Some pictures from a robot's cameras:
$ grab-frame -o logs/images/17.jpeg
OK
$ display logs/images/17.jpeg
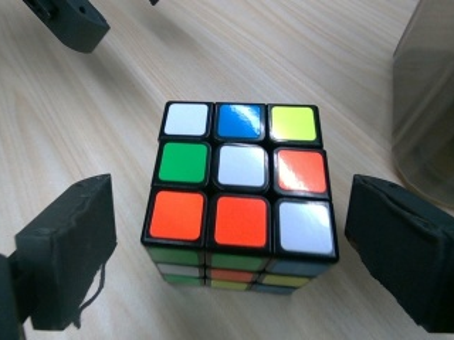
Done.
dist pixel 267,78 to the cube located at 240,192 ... 13.7 cm
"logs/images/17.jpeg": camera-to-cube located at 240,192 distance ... 8.2 cm
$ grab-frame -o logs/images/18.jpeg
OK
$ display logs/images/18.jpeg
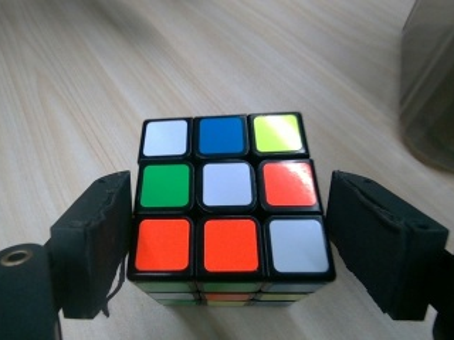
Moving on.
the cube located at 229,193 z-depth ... 8.0 cm
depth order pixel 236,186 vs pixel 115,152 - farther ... pixel 115,152
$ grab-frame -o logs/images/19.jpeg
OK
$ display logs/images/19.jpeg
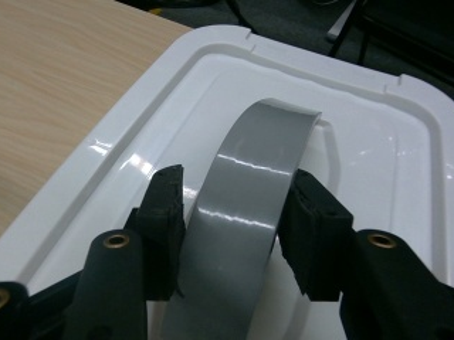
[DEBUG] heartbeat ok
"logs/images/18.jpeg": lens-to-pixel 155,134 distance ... 9.3 cm
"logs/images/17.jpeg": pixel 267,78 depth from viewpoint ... 20.1 cm
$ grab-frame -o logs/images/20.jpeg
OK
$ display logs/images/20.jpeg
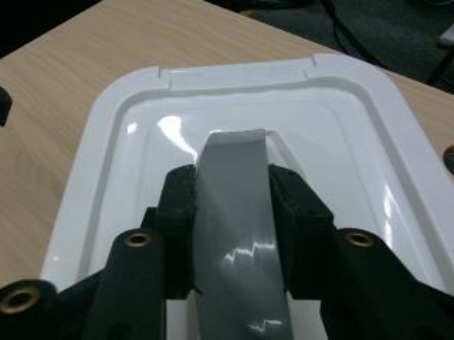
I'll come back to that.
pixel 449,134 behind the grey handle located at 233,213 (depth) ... 23.5 cm
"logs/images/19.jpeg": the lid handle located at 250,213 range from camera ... 9.2 cm
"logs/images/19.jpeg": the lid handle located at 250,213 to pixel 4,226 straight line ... 24.2 cm
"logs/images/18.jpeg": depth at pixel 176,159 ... 8.9 cm
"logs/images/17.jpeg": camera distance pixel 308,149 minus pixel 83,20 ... -3.3 cm
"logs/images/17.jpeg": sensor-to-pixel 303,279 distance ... 9.1 cm
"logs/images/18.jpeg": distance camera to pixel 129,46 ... 21.3 cm
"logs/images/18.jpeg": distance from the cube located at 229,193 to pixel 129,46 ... 17.7 cm
